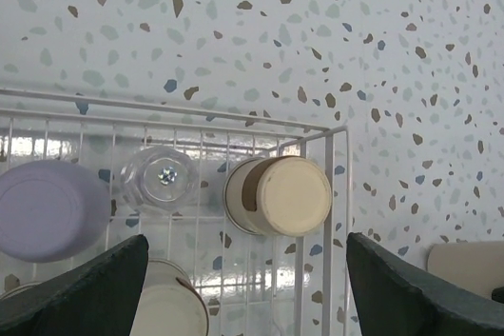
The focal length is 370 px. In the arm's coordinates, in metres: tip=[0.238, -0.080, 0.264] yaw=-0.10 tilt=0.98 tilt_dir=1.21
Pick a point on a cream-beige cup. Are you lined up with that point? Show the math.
Cream-beige cup: pixel (478, 267)
Going straight down, the gripper lands at: (166, 222)
Offset right in the picture ≈ 0.342 m
Offset up in the picture ≈ -0.052 m
Picture right, in the arm's axes = (cos(yaw), sin(yaw)) = (cos(-0.10), sin(-0.10)) = (0.995, -0.100)
Picture up, in the arm's axes = (-sin(yaw), cos(yaw)) = (0.100, 0.995)
Move = offset right × picture right + offset up × picture up = 0.342 × (0.995, -0.100) + (-0.052) × (0.100, 0.995) = (0.335, -0.086) m
Target = tip + move = (0.238, -0.080) + (0.335, -0.086) = (0.573, -0.166) m
Length of the move = √(0.335² + (-0.086)²) = 0.346 m
Lined up (within 0.02 m)? 0.346 ≥ 0.02, so no
